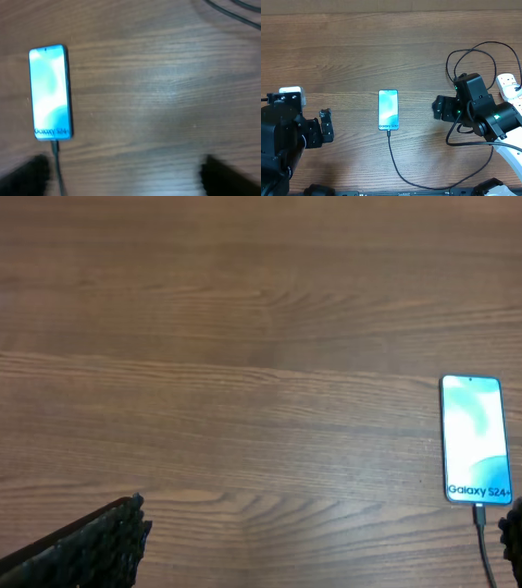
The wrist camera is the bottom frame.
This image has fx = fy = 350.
the phone at x=473, y=438 size along longest axis (centimetres) = 16.2
the phone at x=473, y=438 width across (centimetres) = 8.0
depth at the charger at x=480, y=515 (centimetres) = 40.2
